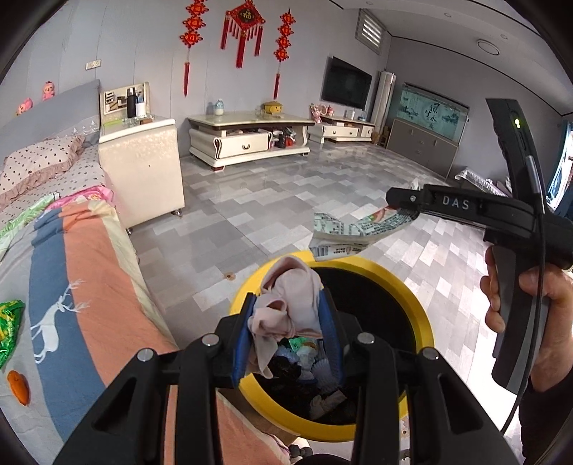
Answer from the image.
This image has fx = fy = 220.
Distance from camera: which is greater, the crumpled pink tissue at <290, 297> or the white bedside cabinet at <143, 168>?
the white bedside cabinet

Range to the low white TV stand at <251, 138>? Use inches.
roughly 74.7 inches

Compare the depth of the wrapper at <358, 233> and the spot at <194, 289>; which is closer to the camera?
the wrapper at <358, 233>

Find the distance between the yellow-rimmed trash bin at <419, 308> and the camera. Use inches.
roughly 10.7 inches

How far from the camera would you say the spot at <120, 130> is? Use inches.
roughly 31.5 inches

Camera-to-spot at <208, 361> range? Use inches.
roughly 2.6 inches

